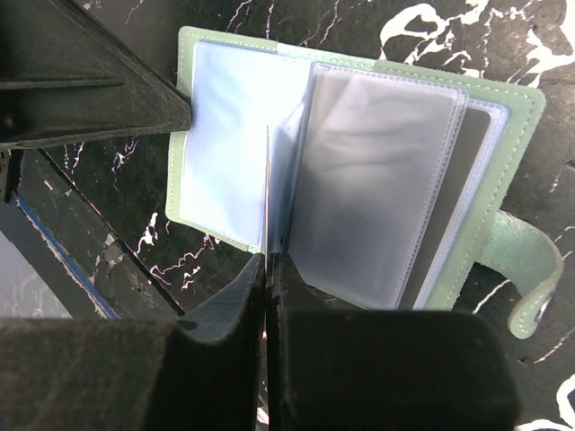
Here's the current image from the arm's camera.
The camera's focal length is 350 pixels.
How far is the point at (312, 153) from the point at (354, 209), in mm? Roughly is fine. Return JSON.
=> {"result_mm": 30}
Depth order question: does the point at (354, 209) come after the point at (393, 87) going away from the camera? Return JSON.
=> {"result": true}
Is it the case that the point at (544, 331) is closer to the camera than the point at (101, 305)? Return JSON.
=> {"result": true}
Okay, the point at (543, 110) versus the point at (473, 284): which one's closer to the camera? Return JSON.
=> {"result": "point at (543, 110)"}
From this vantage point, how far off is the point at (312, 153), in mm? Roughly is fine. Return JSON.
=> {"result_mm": 149}
